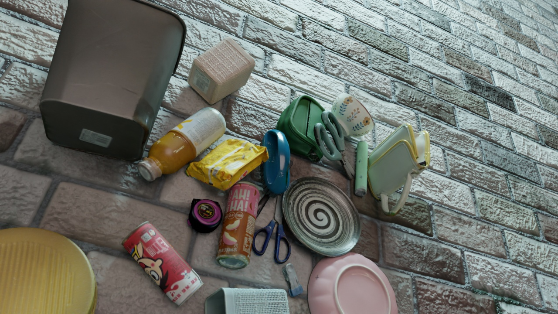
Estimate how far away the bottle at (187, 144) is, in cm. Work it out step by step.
Edges: (141, 176), (221, 113)
True size across the view ≈ 18.6 cm
Size in pixels = √((221 − 141)² + (176 − 113)²) = 102 px
Focal length ≈ 400 px
Depth = focal length × true size / size in pixels = 400 × 18.6 / 102 = 72.9 cm
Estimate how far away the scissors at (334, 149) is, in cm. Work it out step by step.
Edges: (321, 114), (353, 178)
True size across the view ≈ 15.7 cm
Size in pixels = √((353 − 321)² + (178 − 114)²) = 72 px
Depth = focal length × true size / size in pixels = 400 × 15.7 / 72 = 87.2 cm
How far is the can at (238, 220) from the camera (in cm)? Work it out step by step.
Edges: (247, 181), (230, 268)
True size across the view ≈ 15.6 cm
Size in pixels = √((247 − 230)² + (268 − 181)²) = 89 px
Depth = focal length × true size / size in pixels = 400 × 15.6 / 89 = 70.1 cm
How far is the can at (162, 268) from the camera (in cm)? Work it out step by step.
Edges: (133, 230), (191, 295)
True size across the view ≈ 13.5 cm
Size in pixels = √((191 − 133)² + (295 − 230)²) = 87 px
Depth = focal length × true size / size in pixels = 400 × 13.5 / 87 = 62.1 cm
